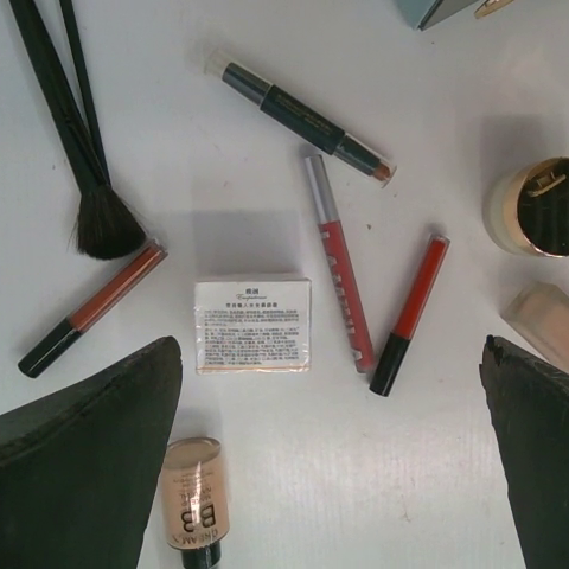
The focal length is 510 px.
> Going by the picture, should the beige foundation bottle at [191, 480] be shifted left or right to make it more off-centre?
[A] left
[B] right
[A]
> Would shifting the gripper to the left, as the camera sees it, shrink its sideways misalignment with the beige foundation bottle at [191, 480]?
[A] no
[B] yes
[B]
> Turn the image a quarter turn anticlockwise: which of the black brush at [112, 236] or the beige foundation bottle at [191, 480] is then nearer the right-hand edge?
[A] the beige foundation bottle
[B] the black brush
[A]
